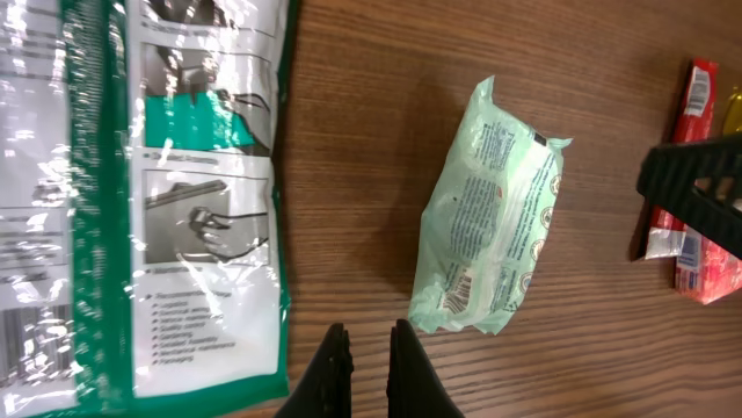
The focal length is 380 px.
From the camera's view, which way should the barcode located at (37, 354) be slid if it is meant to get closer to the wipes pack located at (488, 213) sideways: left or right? right
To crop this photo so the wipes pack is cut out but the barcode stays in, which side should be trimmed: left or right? right
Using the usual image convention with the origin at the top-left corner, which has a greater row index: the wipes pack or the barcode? the barcode
